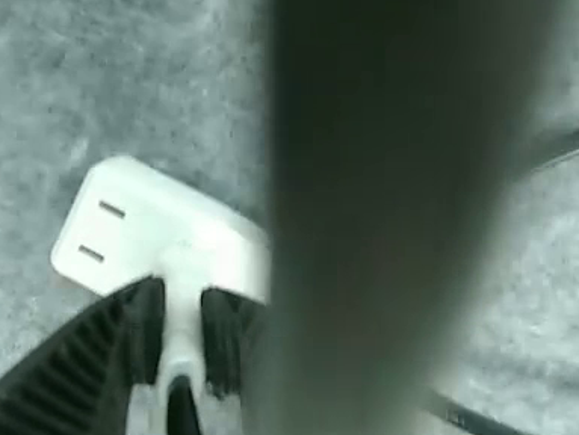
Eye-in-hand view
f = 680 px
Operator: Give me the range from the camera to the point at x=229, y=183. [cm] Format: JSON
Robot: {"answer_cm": 13.8}
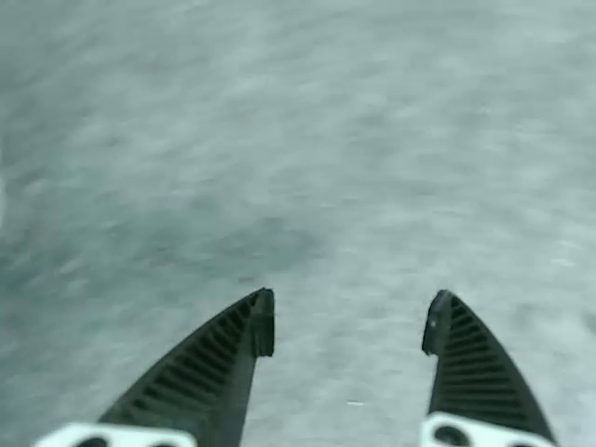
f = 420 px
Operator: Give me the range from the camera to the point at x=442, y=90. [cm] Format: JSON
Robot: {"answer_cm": 17.4}
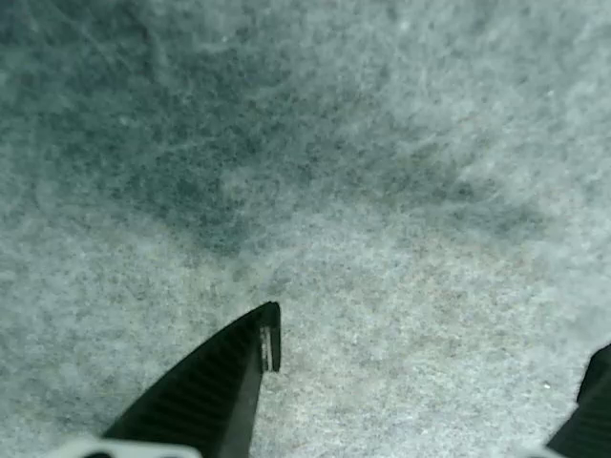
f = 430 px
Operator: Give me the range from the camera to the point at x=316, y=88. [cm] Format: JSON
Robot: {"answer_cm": 11.2}
